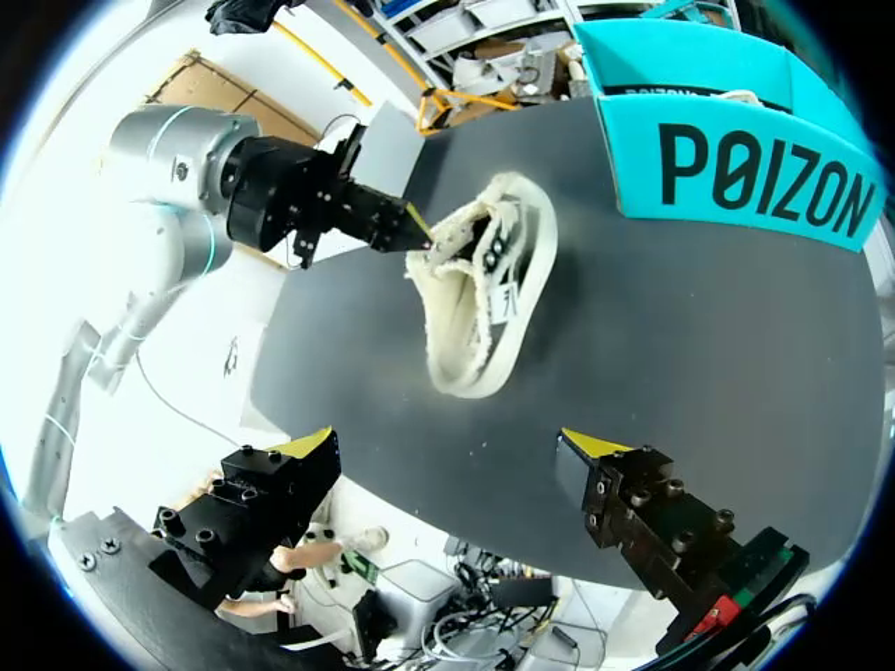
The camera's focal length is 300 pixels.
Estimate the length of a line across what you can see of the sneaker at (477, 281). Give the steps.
Physical span ≈ 13.5 cm
Edge pixels: (407, 254), (535, 304)
Span in pixels = √((535 - 407)² + (304 - 254)²) = 137 px
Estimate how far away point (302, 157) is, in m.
0.16
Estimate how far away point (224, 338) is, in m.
1.18
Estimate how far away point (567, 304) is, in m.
0.28
